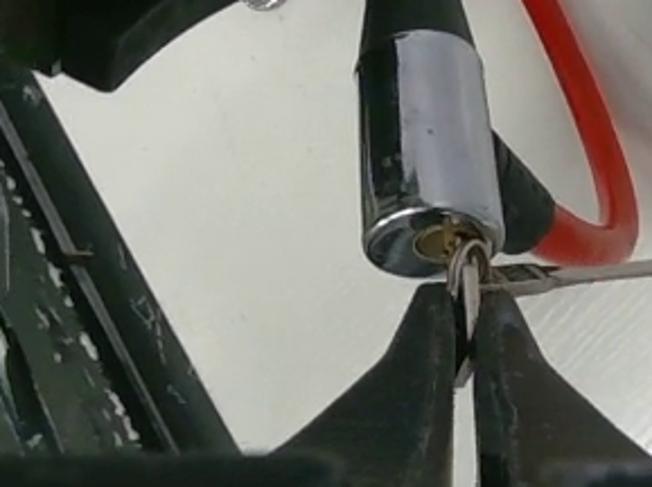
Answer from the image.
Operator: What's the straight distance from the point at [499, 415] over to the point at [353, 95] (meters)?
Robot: 0.305
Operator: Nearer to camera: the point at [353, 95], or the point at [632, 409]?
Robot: point at [632, 409]
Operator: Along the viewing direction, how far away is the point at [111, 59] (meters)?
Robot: 0.175
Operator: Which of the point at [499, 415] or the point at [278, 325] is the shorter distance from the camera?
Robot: point at [499, 415]
